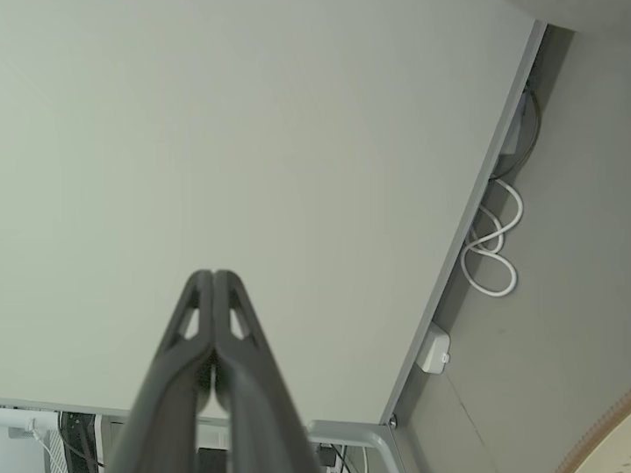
Question: Depth difference? the point at 13,457 vs. the point at 613,322. Reply in plain English.
Answer: Estimated 0.351 m.

Question: I'd like to know which is nearer the camera: the point at 369,210 or the point at 627,74. Reply in plain English.
Answer: It's the point at 627,74.

Question: ok so the point at 50,25 and the point at 543,447, which one is further away from the camera in this shot
Reply in plain English.
Answer: The point at 543,447.

